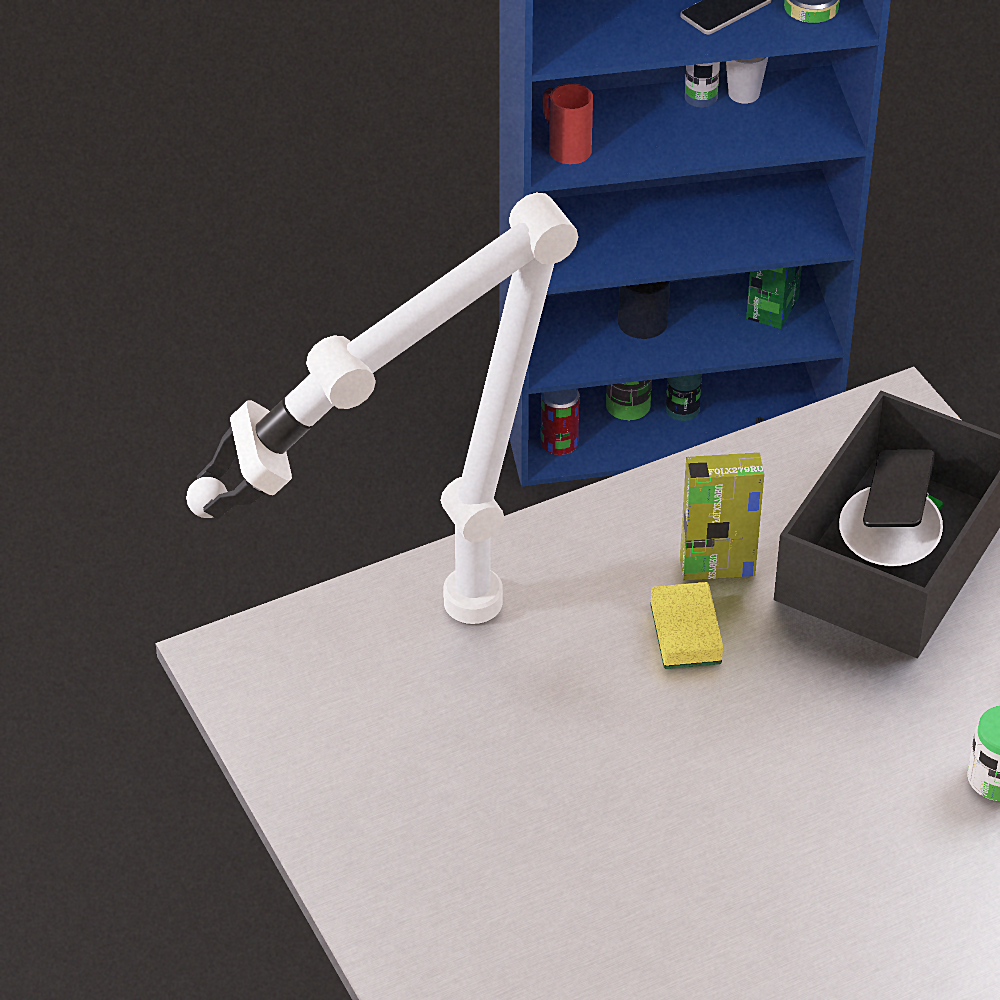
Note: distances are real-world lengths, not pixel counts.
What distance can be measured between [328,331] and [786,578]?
6.220 feet

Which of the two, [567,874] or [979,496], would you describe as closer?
[567,874]

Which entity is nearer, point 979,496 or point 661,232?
point 979,496

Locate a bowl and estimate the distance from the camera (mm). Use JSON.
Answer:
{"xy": [889, 539], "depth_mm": 3838}

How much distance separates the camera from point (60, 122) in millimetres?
5932

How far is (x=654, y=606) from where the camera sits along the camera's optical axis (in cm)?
377.7

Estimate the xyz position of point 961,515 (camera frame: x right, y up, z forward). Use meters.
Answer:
(0.602, -0.020, 3.922)

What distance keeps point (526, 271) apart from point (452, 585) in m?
0.52

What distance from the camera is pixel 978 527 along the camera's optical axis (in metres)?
3.79

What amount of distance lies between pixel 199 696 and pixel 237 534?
1.45 metres

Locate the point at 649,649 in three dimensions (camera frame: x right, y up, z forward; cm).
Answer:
(18.7, -18.7, 376.3)

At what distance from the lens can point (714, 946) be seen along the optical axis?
3.45m

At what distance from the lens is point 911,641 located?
3738 millimetres

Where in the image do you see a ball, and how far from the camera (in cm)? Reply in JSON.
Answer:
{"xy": [203, 494], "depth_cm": 343.4}

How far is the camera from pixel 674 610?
3765 millimetres

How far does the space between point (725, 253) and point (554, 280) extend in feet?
0.96

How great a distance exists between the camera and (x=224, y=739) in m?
3.66

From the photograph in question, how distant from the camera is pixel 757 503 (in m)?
3.75

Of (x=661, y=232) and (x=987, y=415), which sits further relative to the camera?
(x=987, y=415)
